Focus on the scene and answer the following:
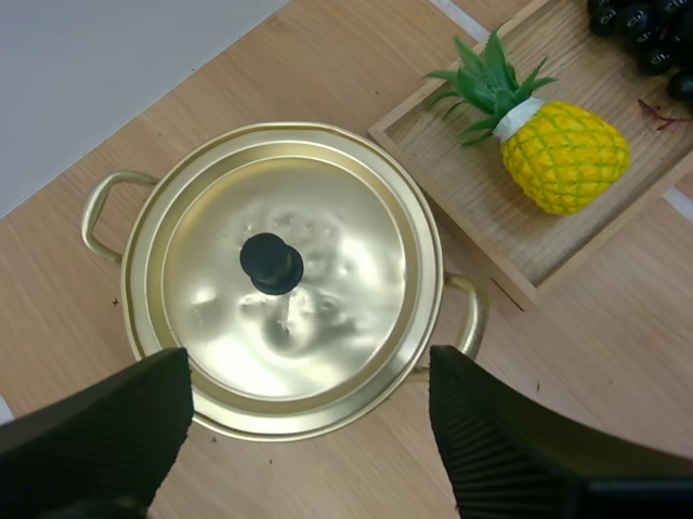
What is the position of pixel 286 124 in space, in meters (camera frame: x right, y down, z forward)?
(-0.038, -0.076, 0.237)

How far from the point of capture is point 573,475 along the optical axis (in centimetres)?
5.2

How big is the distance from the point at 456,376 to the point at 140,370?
0.236 feet

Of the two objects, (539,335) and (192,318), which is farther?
(539,335)

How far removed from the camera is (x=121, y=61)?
1.153 ft

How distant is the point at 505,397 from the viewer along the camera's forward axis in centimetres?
8.1

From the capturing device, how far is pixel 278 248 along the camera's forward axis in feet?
0.646

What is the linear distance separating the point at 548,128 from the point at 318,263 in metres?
0.153

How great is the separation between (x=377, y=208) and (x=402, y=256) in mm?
30

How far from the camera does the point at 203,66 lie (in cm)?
34.4

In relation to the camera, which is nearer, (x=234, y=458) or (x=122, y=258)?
(x=122, y=258)

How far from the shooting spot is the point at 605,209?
28.2 centimetres

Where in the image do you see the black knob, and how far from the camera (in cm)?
[272, 263], 19.5 cm

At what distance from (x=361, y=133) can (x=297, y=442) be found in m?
0.224

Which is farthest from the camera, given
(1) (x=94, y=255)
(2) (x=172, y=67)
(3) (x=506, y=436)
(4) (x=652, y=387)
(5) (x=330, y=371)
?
(2) (x=172, y=67)

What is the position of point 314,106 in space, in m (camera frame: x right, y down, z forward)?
(-0.031, -0.119, 0.328)

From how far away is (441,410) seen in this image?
0.106 metres

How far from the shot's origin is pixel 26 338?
11.89 inches
